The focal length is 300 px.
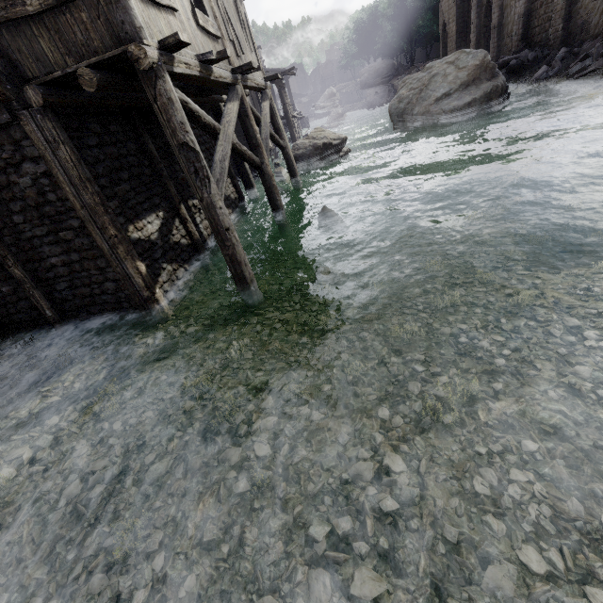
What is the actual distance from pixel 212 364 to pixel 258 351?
85 centimetres

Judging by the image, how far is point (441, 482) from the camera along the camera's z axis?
3037 millimetres

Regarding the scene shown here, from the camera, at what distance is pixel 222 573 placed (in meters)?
2.83

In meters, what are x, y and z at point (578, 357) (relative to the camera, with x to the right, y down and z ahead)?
(3.51, 0.71, 3.83)

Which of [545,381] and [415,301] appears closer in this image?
[545,381]

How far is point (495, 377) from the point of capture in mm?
3881

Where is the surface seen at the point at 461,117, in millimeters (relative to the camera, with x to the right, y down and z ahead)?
(9030, -10415, 17047)

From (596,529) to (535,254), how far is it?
15.9 feet

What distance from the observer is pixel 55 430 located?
480 centimetres

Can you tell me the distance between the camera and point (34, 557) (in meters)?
3.29

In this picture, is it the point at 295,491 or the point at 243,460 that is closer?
the point at 295,491

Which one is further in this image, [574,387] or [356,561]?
[574,387]

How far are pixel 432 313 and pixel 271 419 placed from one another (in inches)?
126

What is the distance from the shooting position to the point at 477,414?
11.6 ft

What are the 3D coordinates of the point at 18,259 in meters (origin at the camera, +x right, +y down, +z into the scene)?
(-6.16, -0.91, 6.55)

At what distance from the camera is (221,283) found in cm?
812

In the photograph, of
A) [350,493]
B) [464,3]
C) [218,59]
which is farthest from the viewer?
[464,3]

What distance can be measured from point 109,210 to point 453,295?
265 inches

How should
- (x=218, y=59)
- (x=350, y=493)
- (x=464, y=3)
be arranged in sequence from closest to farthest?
1. (x=350, y=493)
2. (x=218, y=59)
3. (x=464, y=3)

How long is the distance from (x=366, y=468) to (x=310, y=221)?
8790mm

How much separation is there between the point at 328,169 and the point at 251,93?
8.99m

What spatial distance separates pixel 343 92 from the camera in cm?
7100

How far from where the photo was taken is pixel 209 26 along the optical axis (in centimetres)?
716
